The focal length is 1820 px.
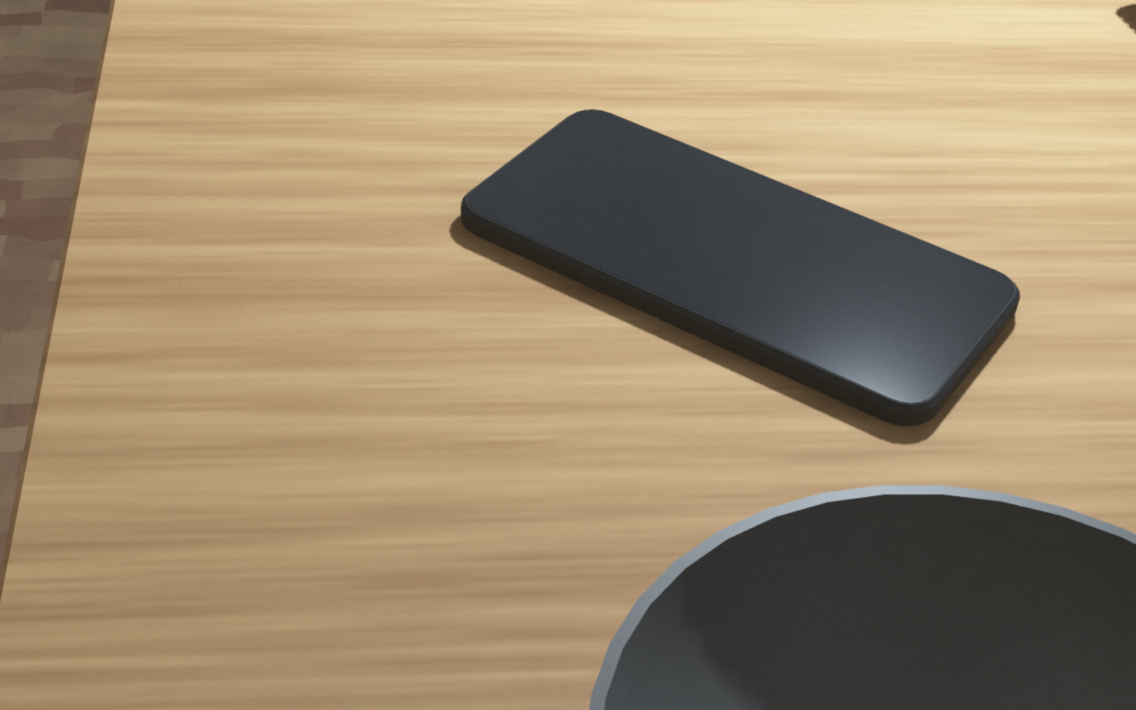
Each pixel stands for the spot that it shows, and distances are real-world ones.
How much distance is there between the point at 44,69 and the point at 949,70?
130.8cm

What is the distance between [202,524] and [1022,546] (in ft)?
0.654

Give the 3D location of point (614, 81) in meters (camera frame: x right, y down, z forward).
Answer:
(0.016, -0.095, 0.630)

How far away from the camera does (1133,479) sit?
1.605 ft

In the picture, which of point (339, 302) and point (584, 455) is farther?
point (339, 302)

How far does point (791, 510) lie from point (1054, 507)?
62 millimetres

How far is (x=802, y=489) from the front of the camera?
478 mm

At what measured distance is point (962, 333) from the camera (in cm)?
52.0

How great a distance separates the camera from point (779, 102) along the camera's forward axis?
626 millimetres

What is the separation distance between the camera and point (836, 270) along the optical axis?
0.539 metres

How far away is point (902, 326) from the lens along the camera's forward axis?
0.521m

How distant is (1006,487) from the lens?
48.4 centimetres

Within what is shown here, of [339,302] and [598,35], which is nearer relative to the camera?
[339,302]

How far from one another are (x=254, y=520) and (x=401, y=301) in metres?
0.097

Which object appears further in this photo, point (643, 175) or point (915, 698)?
point (643, 175)

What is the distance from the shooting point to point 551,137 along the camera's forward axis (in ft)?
1.919

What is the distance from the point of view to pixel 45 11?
1857mm

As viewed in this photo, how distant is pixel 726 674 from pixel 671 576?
28mm

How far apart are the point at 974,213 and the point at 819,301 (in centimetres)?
8.4

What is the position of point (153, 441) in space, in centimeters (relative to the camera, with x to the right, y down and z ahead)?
(-10.9, 2.3, 47.6)

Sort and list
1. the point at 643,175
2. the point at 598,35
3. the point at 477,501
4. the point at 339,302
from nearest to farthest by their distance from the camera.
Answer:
the point at 477,501, the point at 339,302, the point at 643,175, the point at 598,35

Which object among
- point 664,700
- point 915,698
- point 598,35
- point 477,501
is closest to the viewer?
point 664,700

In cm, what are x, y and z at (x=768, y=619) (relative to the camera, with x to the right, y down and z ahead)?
(4.5, 6.0, 41.1)
